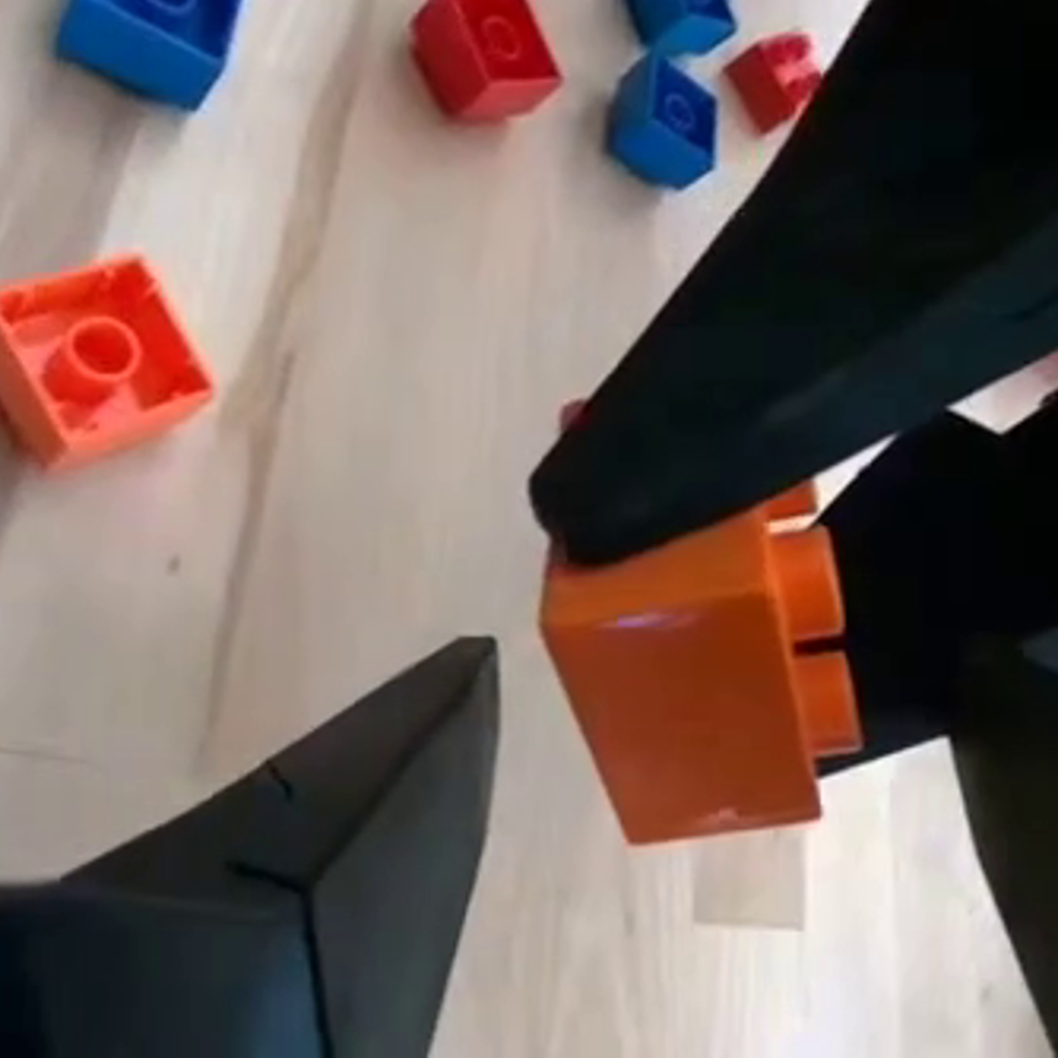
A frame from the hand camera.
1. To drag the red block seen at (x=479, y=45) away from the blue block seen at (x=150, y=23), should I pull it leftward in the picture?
No
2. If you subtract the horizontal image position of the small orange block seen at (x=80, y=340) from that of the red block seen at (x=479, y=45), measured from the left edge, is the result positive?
Yes
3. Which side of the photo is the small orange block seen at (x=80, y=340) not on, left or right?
Right
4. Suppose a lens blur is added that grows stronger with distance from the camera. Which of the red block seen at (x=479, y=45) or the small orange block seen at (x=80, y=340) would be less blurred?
The small orange block
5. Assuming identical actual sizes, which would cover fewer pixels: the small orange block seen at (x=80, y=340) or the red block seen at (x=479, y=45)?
The red block
